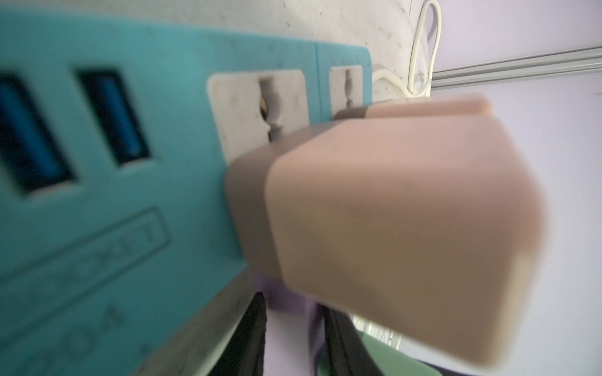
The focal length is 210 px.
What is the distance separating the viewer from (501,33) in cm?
41.6

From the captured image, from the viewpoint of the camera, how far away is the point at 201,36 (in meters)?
0.039

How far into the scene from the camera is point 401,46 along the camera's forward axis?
0.887 feet

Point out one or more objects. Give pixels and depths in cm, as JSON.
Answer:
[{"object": "purple socket strip", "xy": [286, 325], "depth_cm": 8.9}]

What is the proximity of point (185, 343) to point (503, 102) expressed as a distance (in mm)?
699

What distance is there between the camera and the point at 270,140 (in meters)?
0.058

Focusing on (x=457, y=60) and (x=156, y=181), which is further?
(x=457, y=60)

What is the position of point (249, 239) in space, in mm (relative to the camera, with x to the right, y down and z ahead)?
(-10, 11, 46)

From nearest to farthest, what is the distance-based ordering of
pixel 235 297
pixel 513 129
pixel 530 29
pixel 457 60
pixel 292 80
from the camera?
pixel 292 80
pixel 235 297
pixel 530 29
pixel 513 129
pixel 457 60

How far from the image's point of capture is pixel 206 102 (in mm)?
41

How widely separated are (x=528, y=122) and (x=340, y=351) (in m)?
0.656

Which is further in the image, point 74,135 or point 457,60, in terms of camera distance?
point 457,60

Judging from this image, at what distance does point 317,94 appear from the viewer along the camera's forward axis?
0.071 metres

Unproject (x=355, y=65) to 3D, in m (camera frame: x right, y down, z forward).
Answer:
(0.026, -0.050, 0.094)

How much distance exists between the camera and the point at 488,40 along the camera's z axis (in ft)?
1.436

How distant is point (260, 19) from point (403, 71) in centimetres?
27.8

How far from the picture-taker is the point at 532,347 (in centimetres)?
49.9

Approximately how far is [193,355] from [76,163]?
0.083m
